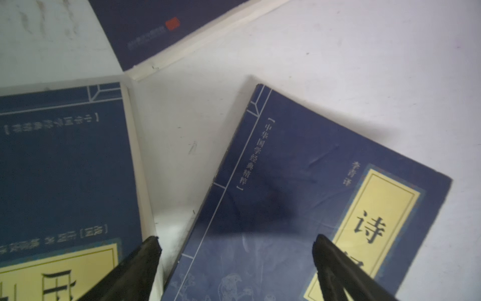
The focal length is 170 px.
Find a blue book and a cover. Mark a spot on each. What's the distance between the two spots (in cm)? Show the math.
Blue book: pixel (304, 180), depth ≈ 11.3 cm
Cover: pixel (142, 26), depth ≈ 9.4 cm
Difference in the image plane ≈ 12.9 cm
Depth difference = 11.3 − 9.4 = 1.9 cm
Total distance = √(difference in the image plane² + depth difference²) = √(12.9² + 1.9²) = 13.0 cm
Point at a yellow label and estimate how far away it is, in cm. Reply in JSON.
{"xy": [384, 200], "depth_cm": 10.7}
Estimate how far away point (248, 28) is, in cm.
11.4
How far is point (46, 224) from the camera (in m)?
0.097
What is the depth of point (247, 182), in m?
0.115
